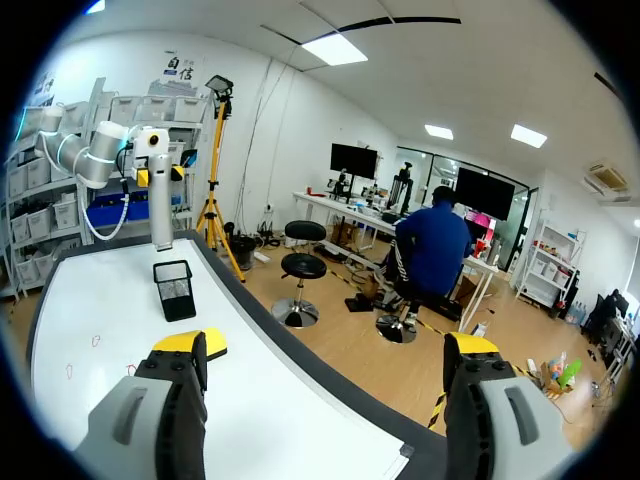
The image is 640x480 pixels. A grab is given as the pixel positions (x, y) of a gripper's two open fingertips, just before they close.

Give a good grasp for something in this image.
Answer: [[153, 286], [193, 279]]

